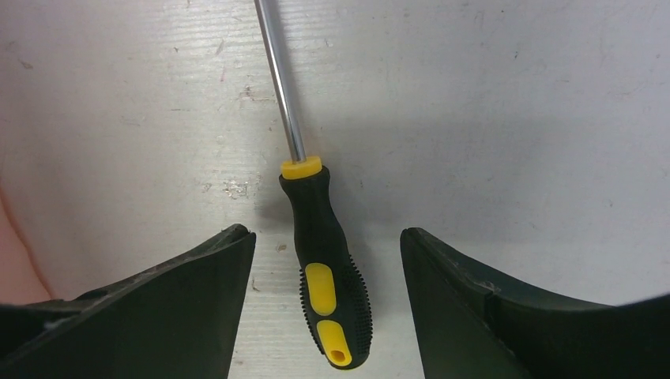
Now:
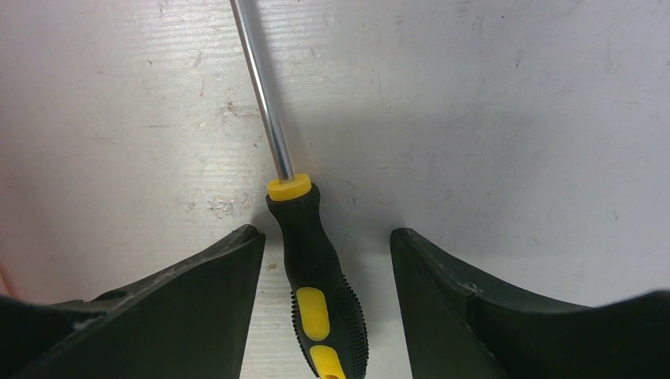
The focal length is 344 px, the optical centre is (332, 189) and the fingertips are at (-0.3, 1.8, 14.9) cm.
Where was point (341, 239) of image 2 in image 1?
[349, 221]
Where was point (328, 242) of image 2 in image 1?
[336, 221]
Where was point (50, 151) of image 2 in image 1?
[80, 131]
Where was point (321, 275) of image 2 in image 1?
[329, 252]
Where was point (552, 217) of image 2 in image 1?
[550, 203]
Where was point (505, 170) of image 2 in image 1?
[504, 157]
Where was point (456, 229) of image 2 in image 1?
[458, 213]
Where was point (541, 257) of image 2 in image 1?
[539, 242]
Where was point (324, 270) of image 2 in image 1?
[332, 247]
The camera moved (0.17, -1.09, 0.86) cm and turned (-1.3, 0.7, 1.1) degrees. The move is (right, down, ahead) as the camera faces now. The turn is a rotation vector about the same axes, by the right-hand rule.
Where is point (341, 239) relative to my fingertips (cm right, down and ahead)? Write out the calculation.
Same point in image 1: (349, 221)
Lens distortion: small
Without the rotation = (349, 221) rotated by (1.3, -0.7, -1.1) degrees = (345, 213)
Shift in y = 213 − 239 = -26 px
Pixels from centre = 213 − 189 = 24 px
Depth = (focal length × move down − pixels from centre × move ahead) / shift = (344 × (-1.09) − 24 × 0.86) / (-26) = (-374.96 − 20.64) / (-26) = -395.6 / (-26) = 15.2 cm
Right of the camera = (x − centre x) × depth / focal length = (341 − 332) × 15.2 / 344 = 0.4 cm
Down from the camera = (y − centre y) × depth / focal length = (239 − 189) × 15.2 / 344 = 2.2 cm
Offset = (right, down, depth) − fingertips = (0.4, 2.2, 15.2) − (-0.3, 1.8, 14.9) = (0.7, 0.4, 0.3) cm
Between the fingers? yes
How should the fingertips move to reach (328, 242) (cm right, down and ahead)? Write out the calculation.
Same point in image 1: (336, 221)
Lens distortion: small
Without the rotation = (336, 221) rotated by (1.3, -0.7, -1.1) degrees = (332, 213)
Shift in y = 213 − 242 = -29 px
Pixels from centre = 213 − 189 = 24 px
Depth = (focal length × move down − pixels from centre × move ahead) / shift = (344 × (-1.09) − 24 × 0.86) / (-29) = (-374.96 − 20.64) / (-29) = -395.6 / (-29) = 13.6 cm
Right of the camera = (x − centre x) × depth / focal length = (328 − 332) × 13.6 / 344 = -0.2 cm
Down from the camera = (y − centre y) × depth / focal length = (242 − 189) × 13.6 / 344 = 2.1 cm
Offset = (right, down, depth) − fingertips = (-0.2, 2.1, 13.6) − (-0.3, 1.8, 14.9) = (0.1, 0.3, -1.3) cm
Between the fingers? yes
